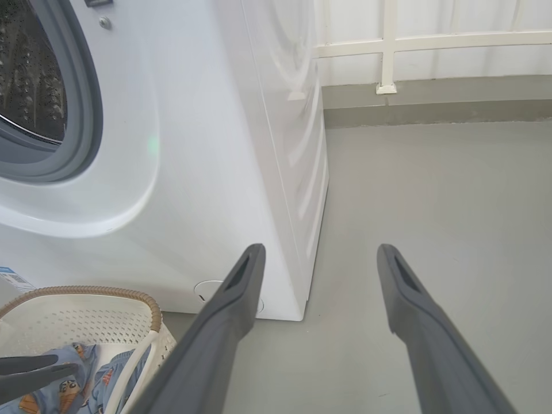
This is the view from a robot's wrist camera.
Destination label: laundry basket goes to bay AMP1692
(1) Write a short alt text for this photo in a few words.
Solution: Open gripper beside a white front-loading washer
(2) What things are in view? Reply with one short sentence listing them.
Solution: A white front-loading machine, a cream basket with blue patterned fabric, a grey floor, a white railing, a low kerb and the gripper's dark jaws are in view.
(3) Has the surface at (432, 191) got more than 40 cm of space between it and the camera?
Solution: yes
(4) The surface at (123, 129) vs the white railing at (386, 45): is the first one nearer the camera?
Solution: yes
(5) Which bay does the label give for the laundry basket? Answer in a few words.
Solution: AMP1692
(6) In the actual world, the white railing at (386, 45) is how far from the surface at (23, 207)? Round it.
Solution: Roughly 92 cm.
(7) What's the camera's distance to the surface at (318, 140)? Round it.
Solution: Roughly 55 cm from the viewpoint.
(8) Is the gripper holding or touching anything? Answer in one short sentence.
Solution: The gripper's jaws are open and not holding anything.
